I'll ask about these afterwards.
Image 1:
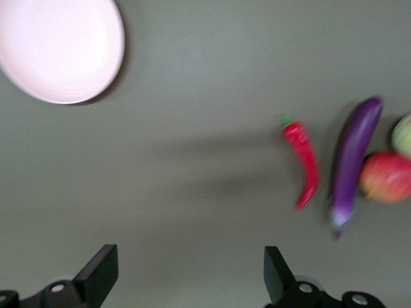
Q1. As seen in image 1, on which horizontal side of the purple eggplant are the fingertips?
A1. left

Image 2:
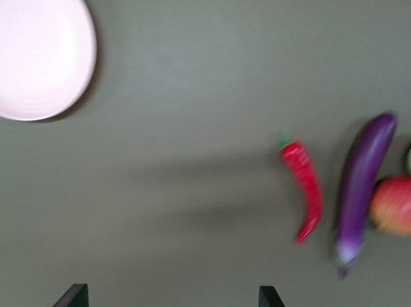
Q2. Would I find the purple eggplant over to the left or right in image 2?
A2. right

